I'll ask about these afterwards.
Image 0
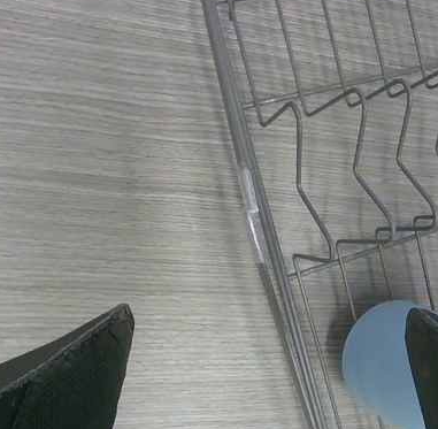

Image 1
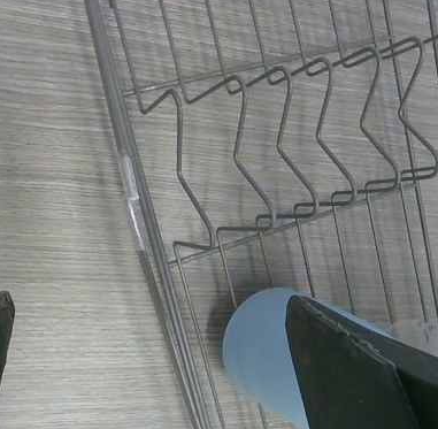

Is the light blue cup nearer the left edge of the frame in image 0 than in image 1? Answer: no
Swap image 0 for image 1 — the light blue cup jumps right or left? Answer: left
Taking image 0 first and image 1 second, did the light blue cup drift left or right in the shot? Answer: left
